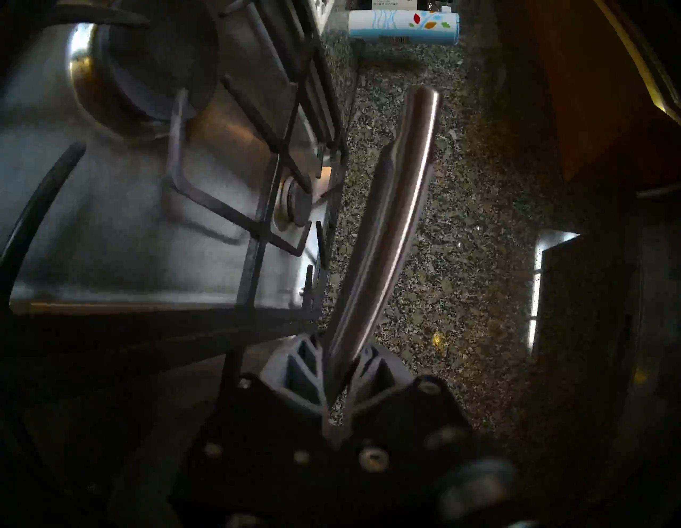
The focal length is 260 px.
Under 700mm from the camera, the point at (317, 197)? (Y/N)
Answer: Y
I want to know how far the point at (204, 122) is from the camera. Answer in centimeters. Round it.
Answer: 14cm
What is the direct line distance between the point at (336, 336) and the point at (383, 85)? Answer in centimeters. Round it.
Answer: 63cm
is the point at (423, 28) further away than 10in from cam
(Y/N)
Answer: Y
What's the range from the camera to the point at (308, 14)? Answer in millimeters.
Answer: 215mm
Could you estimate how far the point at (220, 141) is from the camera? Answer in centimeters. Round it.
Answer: 15cm
